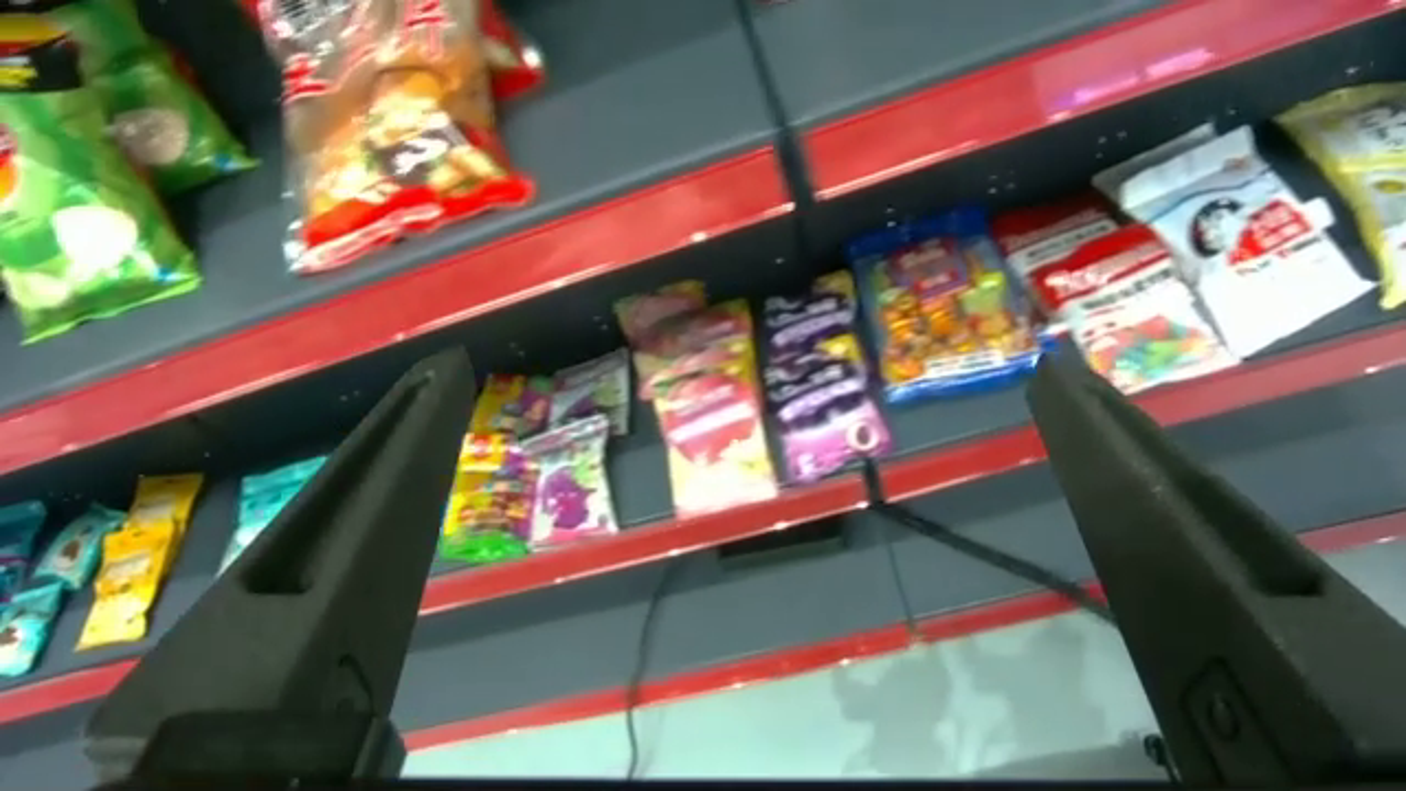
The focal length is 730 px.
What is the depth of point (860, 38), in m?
0.445
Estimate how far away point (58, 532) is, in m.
1.059
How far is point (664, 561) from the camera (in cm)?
117.6
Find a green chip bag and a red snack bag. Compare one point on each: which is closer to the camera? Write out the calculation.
Green chip bag: pixel (95, 255), depth ≈ 53.0 cm
Red snack bag: pixel (398, 168), depth ≈ 45.7 cm
Comparison: 45.7 < 53.0
Answer: red snack bag
